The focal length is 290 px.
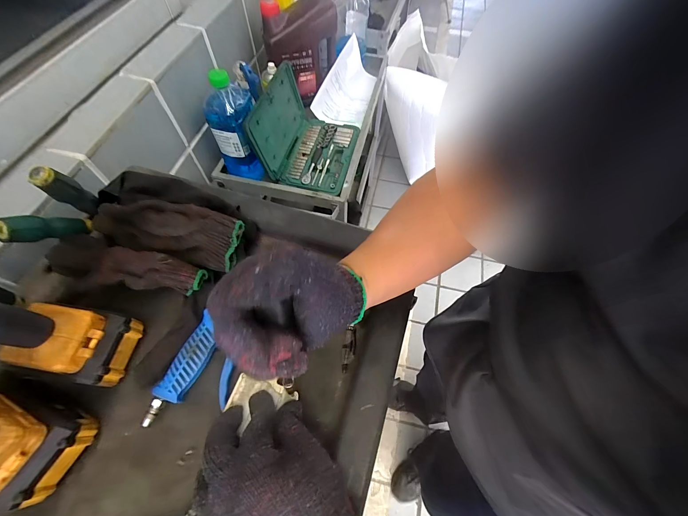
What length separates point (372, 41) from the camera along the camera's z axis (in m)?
1.19

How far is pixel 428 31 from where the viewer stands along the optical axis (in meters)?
2.29

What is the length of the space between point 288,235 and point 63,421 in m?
0.31

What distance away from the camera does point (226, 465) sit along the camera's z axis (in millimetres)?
251

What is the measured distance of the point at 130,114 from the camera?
1.876 feet

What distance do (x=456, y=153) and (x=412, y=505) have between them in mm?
1727

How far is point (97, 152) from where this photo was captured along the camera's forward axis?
540 mm

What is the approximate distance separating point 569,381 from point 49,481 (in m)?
0.49

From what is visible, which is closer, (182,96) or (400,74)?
(182,96)

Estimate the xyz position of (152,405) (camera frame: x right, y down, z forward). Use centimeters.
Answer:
(-20.7, 15.9, 31.9)

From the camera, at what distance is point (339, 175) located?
0.80 m

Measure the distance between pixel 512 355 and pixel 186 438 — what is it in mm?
358

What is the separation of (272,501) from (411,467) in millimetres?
1013

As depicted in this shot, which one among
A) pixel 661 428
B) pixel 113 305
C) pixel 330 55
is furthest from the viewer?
pixel 330 55

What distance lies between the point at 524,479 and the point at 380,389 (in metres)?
0.22

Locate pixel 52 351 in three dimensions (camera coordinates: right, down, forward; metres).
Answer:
(-0.281, 0.090, 0.285)

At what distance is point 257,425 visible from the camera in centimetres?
27.5

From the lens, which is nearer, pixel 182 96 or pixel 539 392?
pixel 539 392

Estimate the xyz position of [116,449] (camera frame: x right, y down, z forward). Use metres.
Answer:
(-0.247, 0.209, 0.321)

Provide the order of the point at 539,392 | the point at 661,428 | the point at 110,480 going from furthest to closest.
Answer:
1. the point at 110,480
2. the point at 539,392
3. the point at 661,428

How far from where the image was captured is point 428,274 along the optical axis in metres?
0.30

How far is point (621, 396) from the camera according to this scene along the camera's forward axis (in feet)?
0.68

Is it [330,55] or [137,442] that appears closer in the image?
[137,442]
